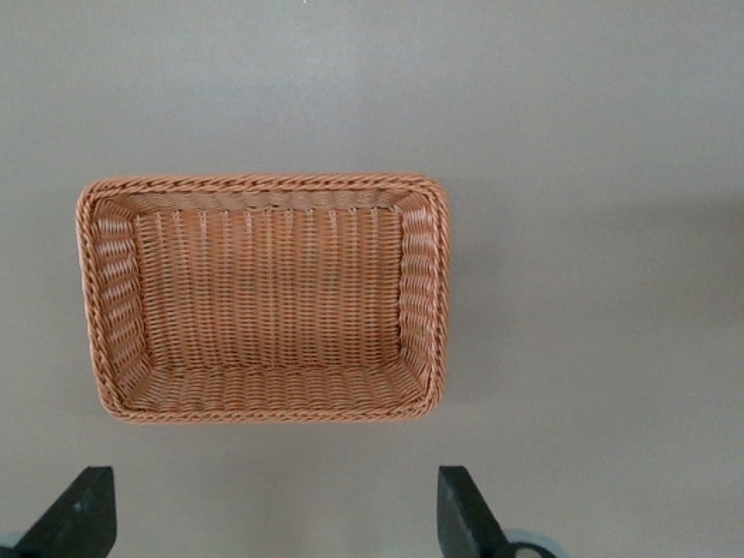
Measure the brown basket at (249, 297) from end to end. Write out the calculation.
True span ~ 34.2 cm
Edges: (87, 299), (447, 296)
Span in the image = sqrt((447 - 87)**2 + (299 - 296)**2) = 360 px
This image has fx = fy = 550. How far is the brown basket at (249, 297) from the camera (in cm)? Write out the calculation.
Distance from the camera = focal length * true span / span in the image = 550 * 34.2 / 360 = 52.2 cm
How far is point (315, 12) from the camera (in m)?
0.516
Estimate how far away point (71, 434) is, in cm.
61.2
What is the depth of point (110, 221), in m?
0.529
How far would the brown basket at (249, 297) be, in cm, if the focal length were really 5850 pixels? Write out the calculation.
Distance from the camera = focal length * true span / span in the image = 5850 * 34.2 / 360 = 555.8 cm
